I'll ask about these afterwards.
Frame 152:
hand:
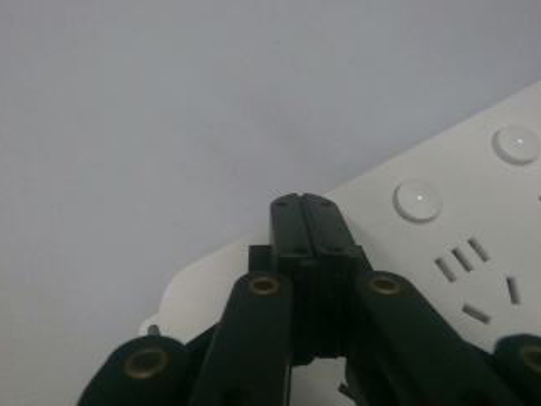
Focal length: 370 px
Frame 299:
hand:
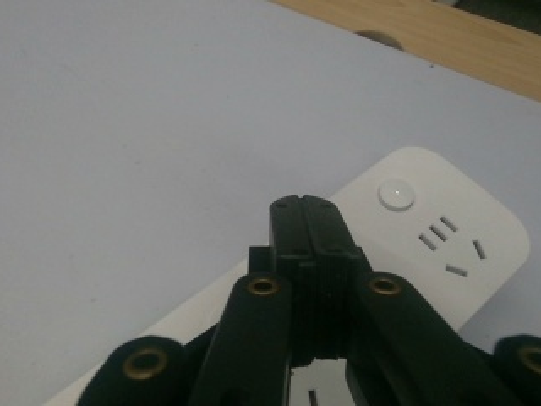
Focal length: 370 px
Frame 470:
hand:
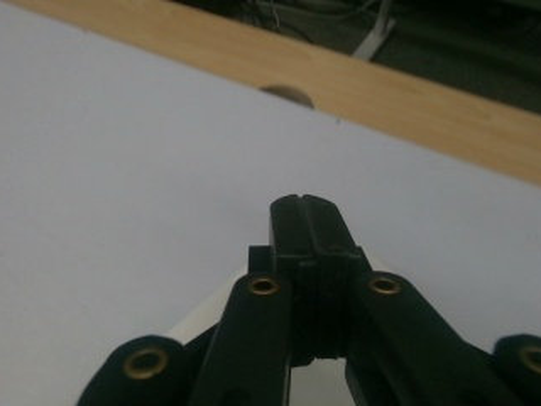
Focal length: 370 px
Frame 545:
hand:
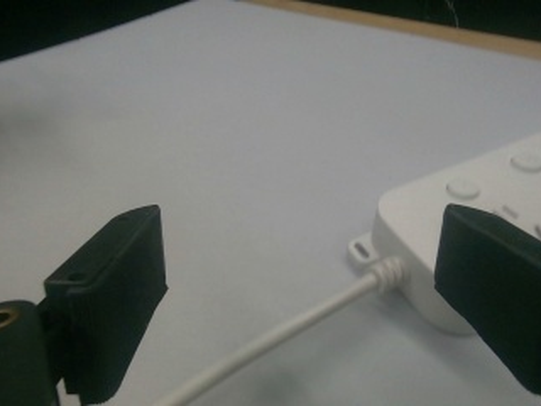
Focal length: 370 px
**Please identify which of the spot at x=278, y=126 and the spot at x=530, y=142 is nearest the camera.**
the spot at x=530, y=142

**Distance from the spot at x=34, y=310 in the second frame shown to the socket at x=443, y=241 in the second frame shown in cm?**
17.4 centimetres

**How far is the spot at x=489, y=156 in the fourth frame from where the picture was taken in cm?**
19.7 centimetres

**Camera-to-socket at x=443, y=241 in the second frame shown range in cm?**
14.2 centimetres

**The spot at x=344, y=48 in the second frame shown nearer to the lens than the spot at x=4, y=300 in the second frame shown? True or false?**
false

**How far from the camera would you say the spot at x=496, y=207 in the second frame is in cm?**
15.0 centimetres

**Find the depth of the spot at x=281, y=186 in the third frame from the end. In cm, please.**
18.9 centimetres

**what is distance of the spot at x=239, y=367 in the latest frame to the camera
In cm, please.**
13.9 centimetres

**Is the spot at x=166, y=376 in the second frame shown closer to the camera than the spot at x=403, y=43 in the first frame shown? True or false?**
true

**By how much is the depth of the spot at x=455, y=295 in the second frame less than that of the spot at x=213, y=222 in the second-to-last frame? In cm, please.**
4.7 centimetres

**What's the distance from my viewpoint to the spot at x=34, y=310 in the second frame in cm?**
15.7 centimetres

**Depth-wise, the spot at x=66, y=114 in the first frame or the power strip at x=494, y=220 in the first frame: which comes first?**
the power strip at x=494, y=220 in the first frame

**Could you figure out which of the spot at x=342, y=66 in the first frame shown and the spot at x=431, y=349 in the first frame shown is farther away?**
the spot at x=342, y=66 in the first frame shown

